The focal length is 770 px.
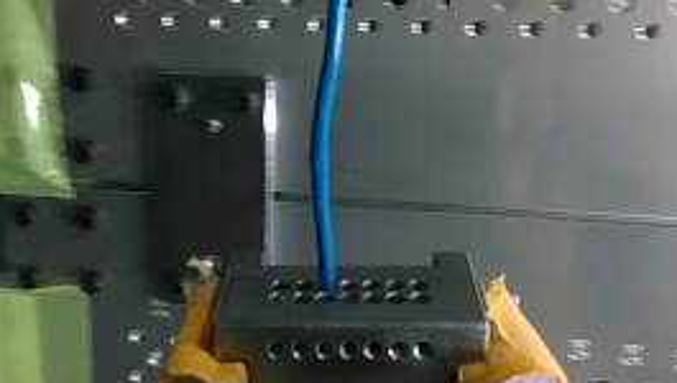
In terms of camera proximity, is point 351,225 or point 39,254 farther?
point 39,254

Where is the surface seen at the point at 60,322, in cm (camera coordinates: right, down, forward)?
(-12.7, 6.0, 35.2)

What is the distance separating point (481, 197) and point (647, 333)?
0.276 feet

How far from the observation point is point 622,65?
28.0cm

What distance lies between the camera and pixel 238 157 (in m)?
0.312

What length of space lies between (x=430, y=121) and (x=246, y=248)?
93mm

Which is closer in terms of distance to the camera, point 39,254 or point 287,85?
point 287,85

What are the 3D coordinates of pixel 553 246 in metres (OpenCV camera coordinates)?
(0.084, 0.021, 0.301)

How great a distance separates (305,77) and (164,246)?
96 millimetres

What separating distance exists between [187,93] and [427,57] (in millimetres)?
97

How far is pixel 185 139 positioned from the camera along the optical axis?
1.036ft

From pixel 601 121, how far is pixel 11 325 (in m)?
0.274

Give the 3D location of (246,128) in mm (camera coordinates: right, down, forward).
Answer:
(-37, -25, 308)

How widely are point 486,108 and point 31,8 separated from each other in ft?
0.619

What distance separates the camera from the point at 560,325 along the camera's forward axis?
1.011ft

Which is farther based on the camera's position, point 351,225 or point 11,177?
point 11,177

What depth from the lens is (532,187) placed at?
29.7 centimetres

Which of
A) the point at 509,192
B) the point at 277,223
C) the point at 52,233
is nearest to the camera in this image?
the point at 509,192

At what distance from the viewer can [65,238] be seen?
34.1 cm

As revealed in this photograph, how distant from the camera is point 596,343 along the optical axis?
12.09 inches

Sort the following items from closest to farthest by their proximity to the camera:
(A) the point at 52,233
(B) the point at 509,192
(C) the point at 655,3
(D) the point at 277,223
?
(C) the point at 655,3 < (B) the point at 509,192 < (D) the point at 277,223 < (A) the point at 52,233

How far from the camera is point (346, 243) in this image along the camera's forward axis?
317mm

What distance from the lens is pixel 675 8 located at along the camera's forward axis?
27.4cm
